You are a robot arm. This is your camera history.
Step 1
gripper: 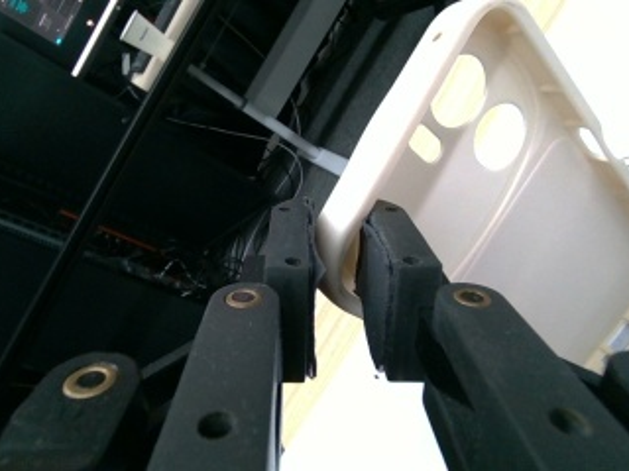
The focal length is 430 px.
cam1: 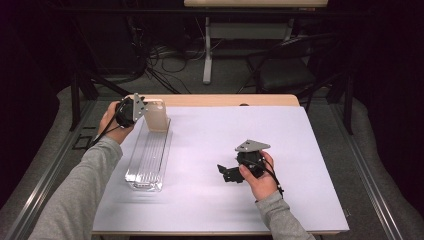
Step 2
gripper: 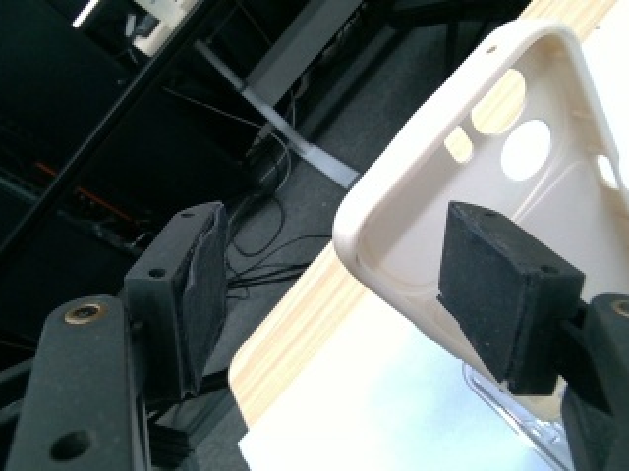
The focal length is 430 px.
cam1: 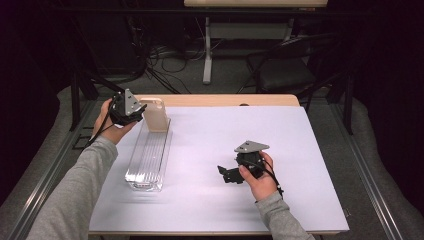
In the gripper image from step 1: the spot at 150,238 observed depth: 168.8 cm
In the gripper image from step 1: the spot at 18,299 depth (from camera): 109.7 cm
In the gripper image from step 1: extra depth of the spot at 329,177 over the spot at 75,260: 70.7 cm
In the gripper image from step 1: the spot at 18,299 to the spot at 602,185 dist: 130.6 cm
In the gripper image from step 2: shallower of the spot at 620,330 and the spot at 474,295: the spot at 620,330
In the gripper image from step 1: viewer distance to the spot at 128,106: 130.3 cm
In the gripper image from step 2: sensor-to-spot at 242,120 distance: 178.2 cm
